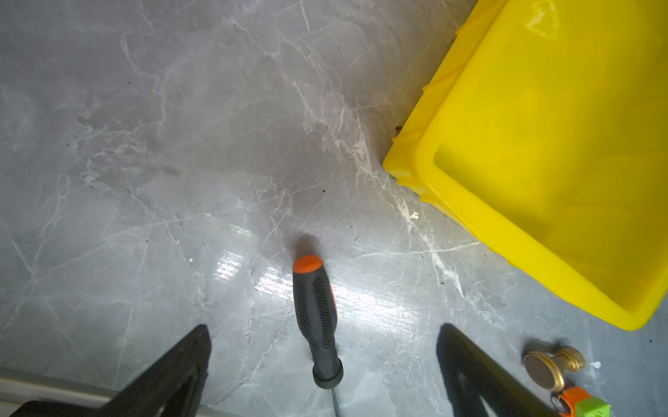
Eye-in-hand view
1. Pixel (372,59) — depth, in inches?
It's roughly 7.0 inches from the lens.
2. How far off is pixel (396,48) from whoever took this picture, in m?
It's roughly 0.178 metres from the lens.
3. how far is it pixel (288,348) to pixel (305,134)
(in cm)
About 16.5 centimetres.
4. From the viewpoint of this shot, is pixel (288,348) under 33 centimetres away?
yes
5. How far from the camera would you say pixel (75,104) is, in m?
Depth: 0.160 metres.
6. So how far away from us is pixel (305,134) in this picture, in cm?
It's 17.9 centimetres away.
